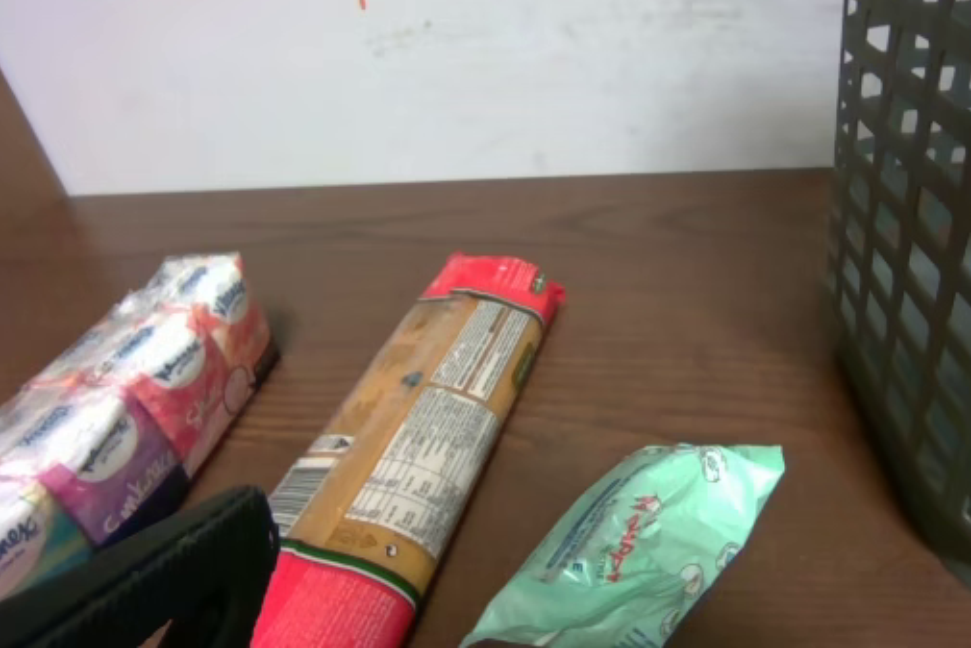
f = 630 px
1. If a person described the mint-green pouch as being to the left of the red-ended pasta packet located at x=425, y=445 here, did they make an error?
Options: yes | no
yes
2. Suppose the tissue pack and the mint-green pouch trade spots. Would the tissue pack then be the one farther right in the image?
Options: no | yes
yes
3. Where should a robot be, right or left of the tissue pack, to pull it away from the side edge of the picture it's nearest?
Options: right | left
right
